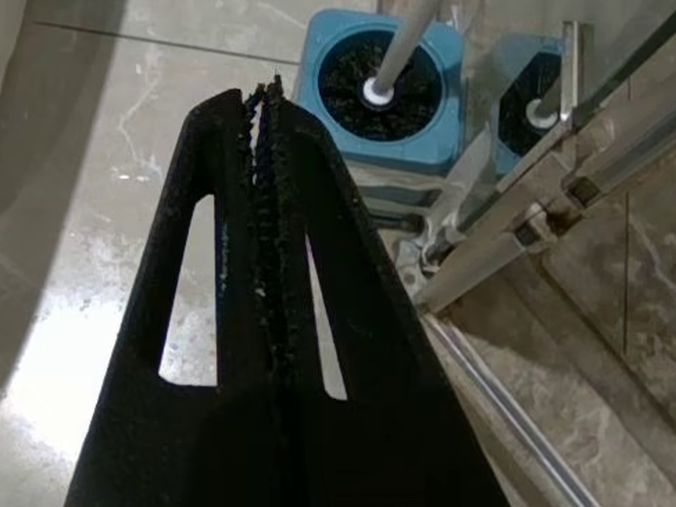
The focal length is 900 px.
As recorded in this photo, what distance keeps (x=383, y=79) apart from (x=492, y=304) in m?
0.200

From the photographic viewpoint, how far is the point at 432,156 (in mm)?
557

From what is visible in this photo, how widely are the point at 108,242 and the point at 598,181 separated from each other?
41.2cm

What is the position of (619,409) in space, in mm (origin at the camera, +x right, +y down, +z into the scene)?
(188, 105, 678)

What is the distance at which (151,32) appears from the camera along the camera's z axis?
73.8cm

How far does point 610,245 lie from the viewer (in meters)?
0.744

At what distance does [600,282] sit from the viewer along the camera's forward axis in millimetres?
733

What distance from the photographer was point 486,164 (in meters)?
0.525

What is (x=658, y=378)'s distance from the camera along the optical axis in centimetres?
71.3

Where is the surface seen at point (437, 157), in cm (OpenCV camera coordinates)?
(5.7, -5.9, 55.7)

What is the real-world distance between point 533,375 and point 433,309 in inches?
3.57

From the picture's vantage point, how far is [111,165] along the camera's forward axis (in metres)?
0.703

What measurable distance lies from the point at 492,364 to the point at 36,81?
0.418 m

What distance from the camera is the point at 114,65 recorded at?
725 millimetres

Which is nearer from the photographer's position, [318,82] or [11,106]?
[318,82]

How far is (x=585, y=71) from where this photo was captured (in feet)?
1.294

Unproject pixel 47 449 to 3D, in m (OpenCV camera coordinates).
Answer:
(-0.212, 0.143, 0.641)

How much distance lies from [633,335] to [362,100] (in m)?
0.289

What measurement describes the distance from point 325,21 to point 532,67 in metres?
0.172
